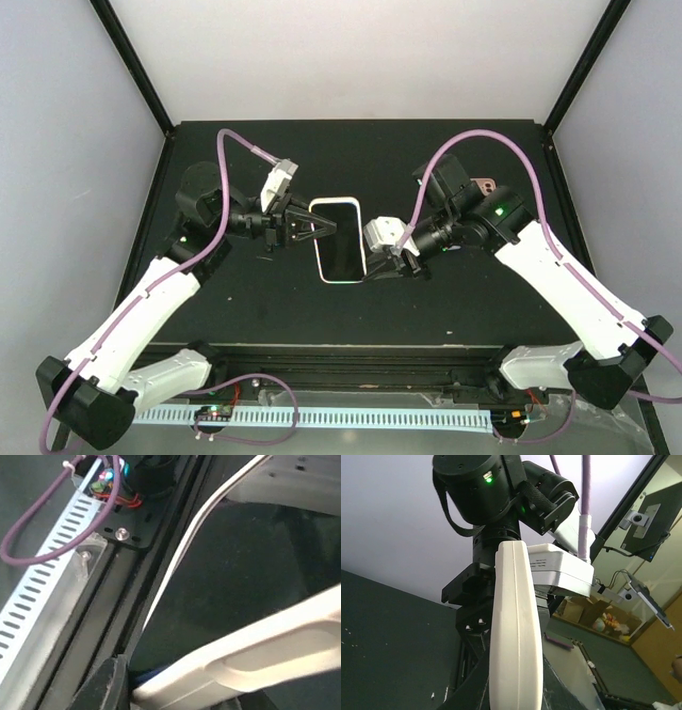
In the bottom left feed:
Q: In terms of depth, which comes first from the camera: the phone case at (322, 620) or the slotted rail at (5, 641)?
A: I'd say the phone case.
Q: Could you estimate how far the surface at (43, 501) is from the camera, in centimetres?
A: Maybe 51 cm.
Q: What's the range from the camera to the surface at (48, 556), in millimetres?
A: Close to 455 mm.
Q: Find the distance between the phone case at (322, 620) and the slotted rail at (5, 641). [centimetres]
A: approx 42 cm
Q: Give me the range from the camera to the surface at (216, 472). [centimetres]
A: About 56 cm from the camera.
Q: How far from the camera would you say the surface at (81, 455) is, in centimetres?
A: I'd estimate 54 cm.
